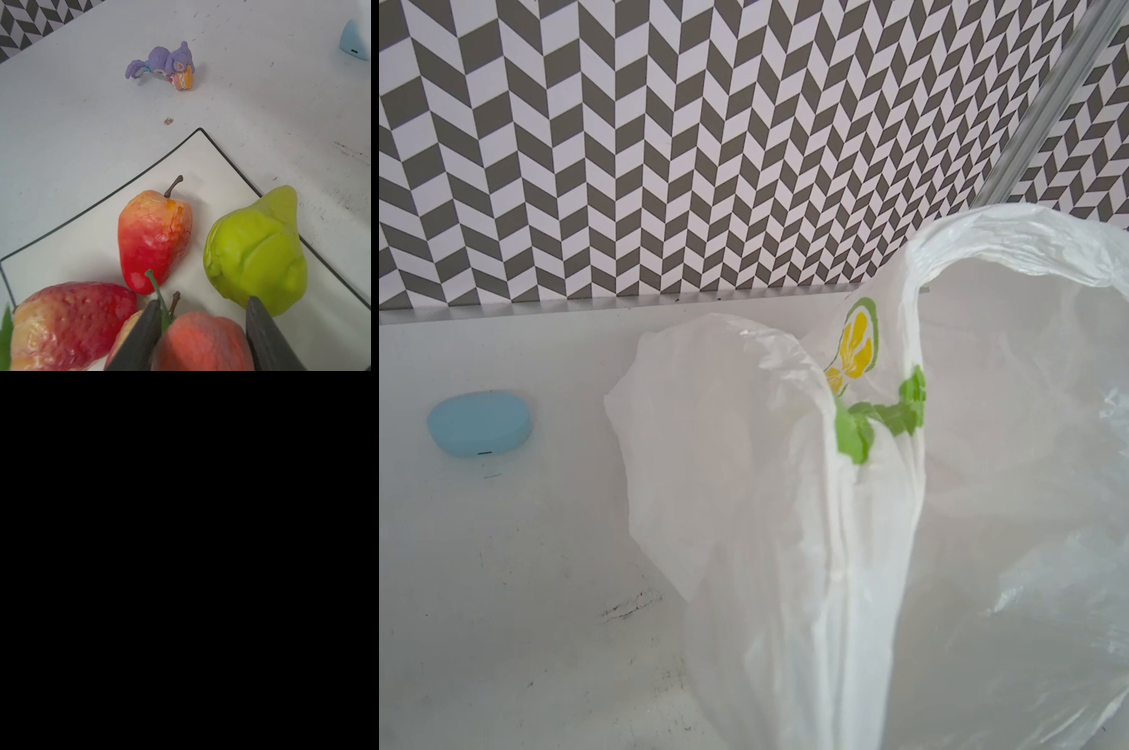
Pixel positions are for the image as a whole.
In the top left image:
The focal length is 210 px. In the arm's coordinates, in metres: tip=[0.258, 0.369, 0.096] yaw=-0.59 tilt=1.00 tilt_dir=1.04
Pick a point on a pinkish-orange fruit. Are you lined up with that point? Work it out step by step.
Pinkish-orange fruit: pixel (200, 343)
Going straight down, the gripper lands at: (185, 308)
Gap right in the image ≈ 0.007 m
Gap up in the image ≈ -0.011 m
Image right, in the arm's axes = (cos(yaw), sin(yaw)) = (cos(-0.59), sin(-0.59)) = (0.831, -0.556)
Image up, in the arm's axes = (-sin(yaw), cos(yaw)) = (0.556, 0.831)
Move = gap right * image right + gap up * image up = 0.007 * (0.831, -0.556) + (-0.011) * (0.556, 0.831) = (0.000, -0.013) m
Target = tip + move = (0.258, 0.369) + (0.000, -0.013) = (0.258, 0.356) m
Distance to move = sqrt(0.000^2 + (-0.013)^2) = 0.013 m
Lined up (within 0.02 m)? 0.013 < 0.02, so yes
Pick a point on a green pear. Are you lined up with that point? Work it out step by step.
Green pear: pixel (255, 251)
Going straight down, the gripper lands at: (185, 308)
Gap right in the image ≈ 0.040 m
Gap up in the image ≈ 0.029 m
Image right, in the arm's axes = (cos(yaw), sin(yaw)) = (cos(-0.59), sin(-0.59)) = (0.831, -0.556)
Image up, in the arm's axes = (-sin(yaw), cos(yaw)) = (0.556, 0.831)
Move = gap right * image right + gap up * image up = 0.040 * (0.831, -0.556) + 0.029 * (0.556, 0.831) = (0.049, 0.002) m
Target = tip + move = (0.258, 0.369) + (0.049, 0.002) = (0.307, 0.371) m
Distance to move = sqrt(0.049^2 + 0.002^2) = 0.049 m
Lined up (within 0.02 m)? 0.049 >= 0.02, so no
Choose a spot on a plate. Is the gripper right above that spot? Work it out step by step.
Plate: pixel (85, 251)
Going straight down, the gripper lands at: (185, 308)
Gap right in the image ≈ -0.099 m
Gap up in the image ≈ 0.048 m
Image right, in the arm's axes = (cos(yaw), sin(yaw)) = (cos(-0.59), sin(-0.59)) = (0.831, -0.556)
Image up, in the arm's axes = (-sin(yaw), cos(yaw)) = (0.556, 0.831)
Move = gap right * image right + gap up * image up = -0.099 * (0.831, -0.556) + 0.048 * (0.556, 0.831) = (-0.056, 0.095) m
Target = tip + move = (0.258, 0.369) + (-0.056, 0.095) = (0.202, 0.464) m
Distance to move = sqrt((-0.056)^2 + 0.095^2) = 0.110 m
Lined up (within 0.02 m)? 0.110 >= 0.02, so no
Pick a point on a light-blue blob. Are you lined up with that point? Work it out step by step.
Light-blue blob: pixel (353, 42)
Going straight down, the gripper lands at: (185, 308)
Gap right in the image ≈ 0.199 m
Gap up in the image ≈ 0.265 m
Image right, in the arm's axes = (cos(yaw), sin(yaw)) = (cos(-0.59), sin(-0.59)) = (0.831, -0.556)
Image up, in the arm's axes = (-sin(yaw), cos(yaw)) = (0.556, 0.831)
Move = gap right * image right + gap up * image up = 0.199 * (0.831, -0.556) + 0.265 * (0.556, 0.831) = (0.313, 0.110) m
Target = tip + move = (0.258, 0.369) + (0.313, 0.110) = (0.571, 0.479) m
Distance to move = sqrt(0.313^2 + 0.110^2) = 0.332 m
Lined up (within 0.02 m)? 0.332 >= 0.02, so no
